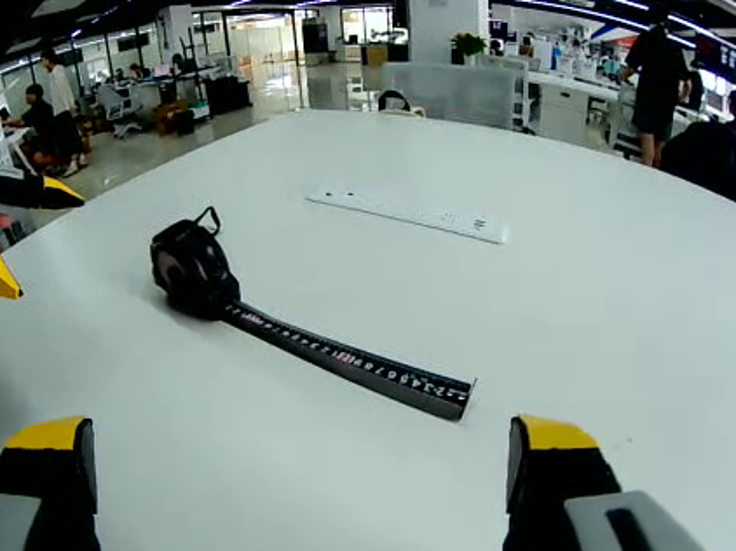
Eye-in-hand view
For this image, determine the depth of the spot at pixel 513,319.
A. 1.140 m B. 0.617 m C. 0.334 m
C
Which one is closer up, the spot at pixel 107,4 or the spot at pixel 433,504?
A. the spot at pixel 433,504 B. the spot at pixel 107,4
A
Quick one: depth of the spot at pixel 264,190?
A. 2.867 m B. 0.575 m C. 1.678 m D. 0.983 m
B
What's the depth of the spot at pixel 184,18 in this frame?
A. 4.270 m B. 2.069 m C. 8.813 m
A
